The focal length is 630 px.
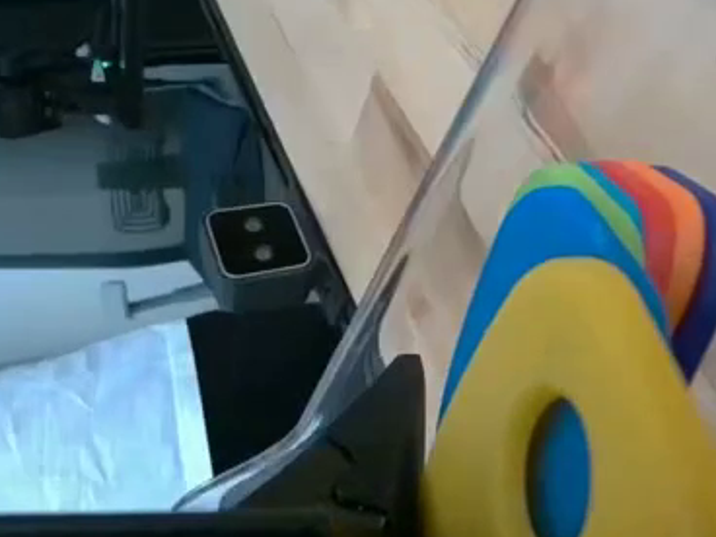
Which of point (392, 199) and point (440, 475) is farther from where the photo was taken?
point (392, 199)

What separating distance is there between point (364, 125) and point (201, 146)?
150.7cm

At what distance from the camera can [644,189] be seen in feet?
0.262

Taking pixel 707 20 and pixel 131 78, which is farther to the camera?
pixel 131 78

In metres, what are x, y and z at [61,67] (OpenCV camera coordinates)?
(-0.309, -0.212, 0.694)

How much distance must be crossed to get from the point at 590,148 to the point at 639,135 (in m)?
0.016

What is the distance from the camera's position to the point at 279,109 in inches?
13.95

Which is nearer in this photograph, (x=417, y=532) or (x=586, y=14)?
(x=417, y=532)

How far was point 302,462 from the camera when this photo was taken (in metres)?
0.068

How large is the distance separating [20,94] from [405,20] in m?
0.568

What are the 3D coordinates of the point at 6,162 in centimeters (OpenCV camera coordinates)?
(-90.8, -27.6, 172.9)

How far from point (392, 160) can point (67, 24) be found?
2.924 meters

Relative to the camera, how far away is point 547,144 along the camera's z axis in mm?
175

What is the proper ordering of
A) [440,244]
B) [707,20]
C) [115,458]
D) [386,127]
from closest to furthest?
[707,20] < [440,244] < [386,127] < [115,458]

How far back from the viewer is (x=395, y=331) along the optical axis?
26.6 cm

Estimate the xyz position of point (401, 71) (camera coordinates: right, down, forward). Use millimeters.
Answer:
(17, -75, 239)

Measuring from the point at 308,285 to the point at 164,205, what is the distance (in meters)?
1.682

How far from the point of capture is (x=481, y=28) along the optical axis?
19.5cm

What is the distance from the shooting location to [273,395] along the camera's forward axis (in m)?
0.759

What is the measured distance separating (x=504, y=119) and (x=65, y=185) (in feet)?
5.949

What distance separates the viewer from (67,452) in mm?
609

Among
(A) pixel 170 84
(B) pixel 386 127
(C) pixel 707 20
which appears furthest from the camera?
(A) pixel 170 84

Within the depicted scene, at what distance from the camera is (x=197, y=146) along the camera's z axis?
5.673 ft
